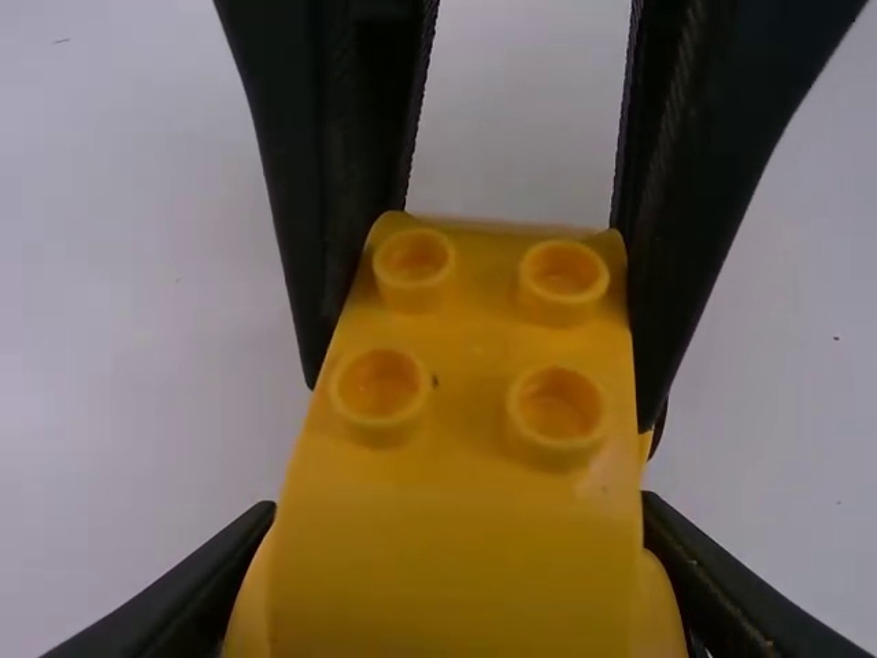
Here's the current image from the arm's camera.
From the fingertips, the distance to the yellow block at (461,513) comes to 0.046 metres.
